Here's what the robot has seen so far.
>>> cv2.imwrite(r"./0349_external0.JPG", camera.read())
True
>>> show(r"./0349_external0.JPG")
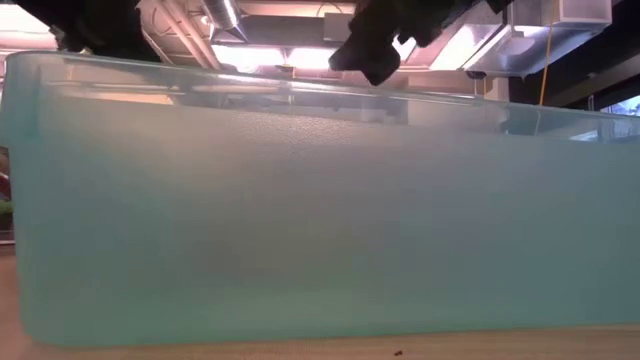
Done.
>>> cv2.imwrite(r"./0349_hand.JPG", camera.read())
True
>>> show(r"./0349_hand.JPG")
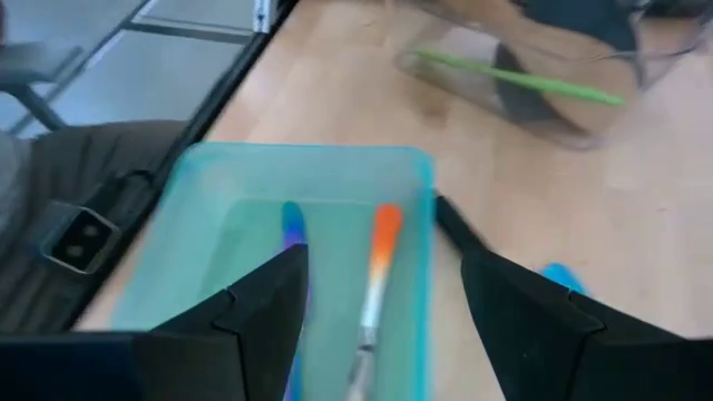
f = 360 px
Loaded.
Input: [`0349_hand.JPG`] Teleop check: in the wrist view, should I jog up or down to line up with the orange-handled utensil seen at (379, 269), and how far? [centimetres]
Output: down 9.1
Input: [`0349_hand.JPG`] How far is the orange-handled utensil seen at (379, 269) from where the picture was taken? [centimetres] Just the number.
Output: 27.4
